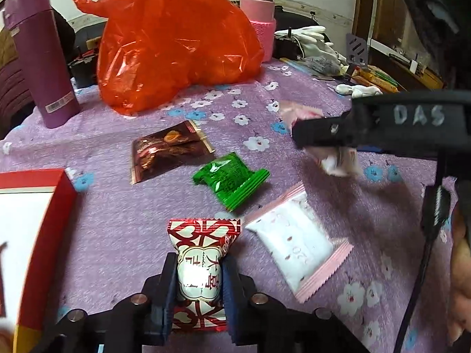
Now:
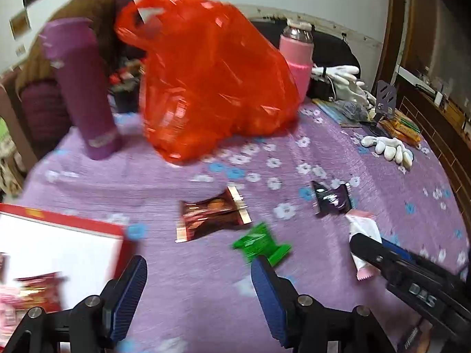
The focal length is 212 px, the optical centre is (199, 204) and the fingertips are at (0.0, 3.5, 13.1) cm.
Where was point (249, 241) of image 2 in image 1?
[214, 167]
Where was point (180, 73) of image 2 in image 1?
[132, 26]
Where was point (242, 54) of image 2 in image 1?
[197, 5]
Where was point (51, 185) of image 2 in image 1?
[7, 157]
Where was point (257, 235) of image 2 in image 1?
[224, 161]
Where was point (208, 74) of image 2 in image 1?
[161, 24]
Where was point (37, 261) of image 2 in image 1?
out of view
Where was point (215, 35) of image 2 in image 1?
out of view
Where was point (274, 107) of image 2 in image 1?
[235, 55]
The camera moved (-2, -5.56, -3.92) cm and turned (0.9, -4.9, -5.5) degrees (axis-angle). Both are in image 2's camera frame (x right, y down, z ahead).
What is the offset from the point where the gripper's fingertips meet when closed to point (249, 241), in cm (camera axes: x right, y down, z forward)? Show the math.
Match in image 1: (214, 167)
Lens distortion: small
Corrected for the turn = (214, 167) rotated by (-0.9, 4.9, 5.5) degrees = (236, 173)
Disparity in y = 173 - 241 = -68 px
Pixels from centre = 173 - 204 = -31 px
Depth = (focal length · move down - pixels from centre · move ahead) / disparity = (212 · (-5.56) - (-31) · (-3.92)) / (-68) = (-1178.72 - 121.52) / (-68) = -1300.24 / (-68) = 19.1 cm
Right of the camera = (x - centre x) · depth / focal length = (249 - 199) · 19.1 / 212 = 4.5 cm
Down from the camera = (y - centre y) · depth / focal length = (241 - 204) · 19.1 / 212 = 3.3 cm
From the fingertips = (right, down, depth) - fingertips = (4.5, 3.3, 19.1) - (0.0, 3.5, 13.1) = (4.5, -0.2, 6.0) cm
Between the fingers? no
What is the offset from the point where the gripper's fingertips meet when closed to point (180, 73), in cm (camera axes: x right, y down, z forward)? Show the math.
Match in image 1: (132, 26)
Lens distortion: too large to triangulate
Depth ≈ 22.7 cm
Right of the camera ≈ -2.4 cm
Down from the camera ≈ -16.3 cm
From the fingertips = (right, down, depth) - fingertips = (-2.4, -16.3, 22.7) - (0.0, 3.5, 13.1) = (-2.4, -19.8, 9.6) cm
Between the fingers? no
